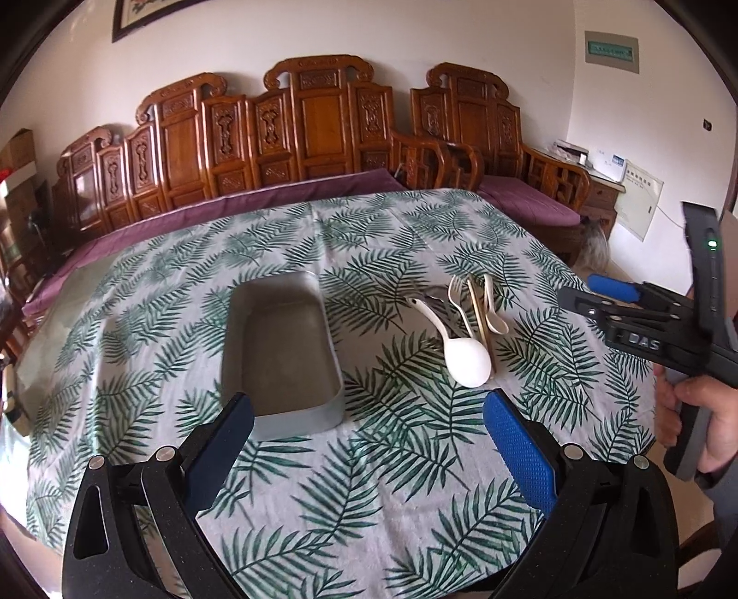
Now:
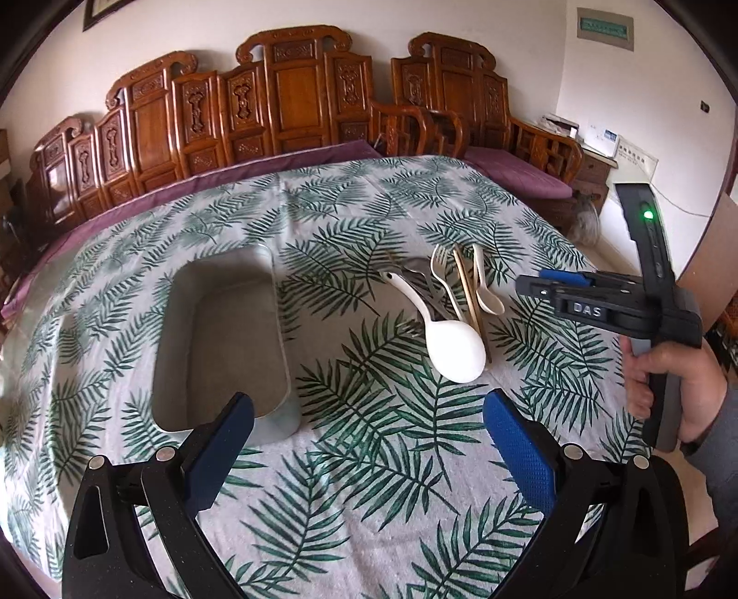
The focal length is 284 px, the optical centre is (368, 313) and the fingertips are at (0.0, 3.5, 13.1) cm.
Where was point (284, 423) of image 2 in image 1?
[330, 416]
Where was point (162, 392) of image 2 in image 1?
[227, 389]
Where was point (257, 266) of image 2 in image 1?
[304, 289]
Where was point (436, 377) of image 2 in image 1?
[451, 383]
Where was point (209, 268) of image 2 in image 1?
[261, 289]
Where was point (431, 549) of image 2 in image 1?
[447, 517]
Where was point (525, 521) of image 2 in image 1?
[523, 499]
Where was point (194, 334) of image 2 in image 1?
[248, 344]
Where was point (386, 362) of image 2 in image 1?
[412, 370]
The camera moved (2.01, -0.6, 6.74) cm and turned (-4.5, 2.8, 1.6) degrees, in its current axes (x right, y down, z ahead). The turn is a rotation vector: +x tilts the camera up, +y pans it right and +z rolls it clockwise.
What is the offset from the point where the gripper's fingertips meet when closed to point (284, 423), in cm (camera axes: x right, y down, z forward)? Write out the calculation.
In image 1: (330, 416)
Lens distortion: too large to triangulate
Depth by eye ~ 19.2 cm
Right of the camera ~ -6.2 cm
Down from the camera ~ 8.1 cm
From the fingertips = (right, down, depth) - fingertips = (-6.2, 8.1, 19.2) - (0.0, 3.5, 13.1) = (-6.2, 4.6, 6.1) cm
Would closing now pinch that exact spot? no
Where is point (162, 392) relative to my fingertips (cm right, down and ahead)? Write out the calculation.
In image 1: (227, 389)
Lens distortion: too large to triangulate
Depth by eye ~ 18.4 cm
Right of the camera ~ -17.1 cm
Down from the camera ~ 6.6 cm
From the fingertips = (right, down, depth) - fingertips = (-17.1, 6.6, 18.4) - (0.0, 3.5, 13.1) = (-17.1, 3.1, 5.3) cm
Would closing now pinch that exact spot? no
